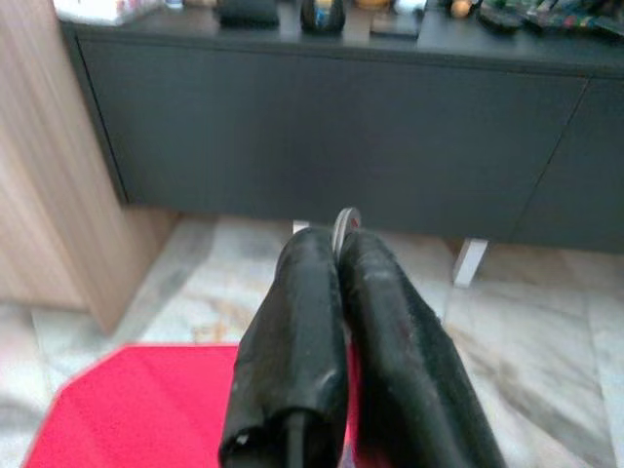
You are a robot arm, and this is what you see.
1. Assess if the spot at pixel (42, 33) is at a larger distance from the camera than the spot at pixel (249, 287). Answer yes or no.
No
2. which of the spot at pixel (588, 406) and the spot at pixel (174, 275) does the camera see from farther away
The spot at pixel (174, 275)
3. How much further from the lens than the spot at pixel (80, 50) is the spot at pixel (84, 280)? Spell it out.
Eleven centimetres
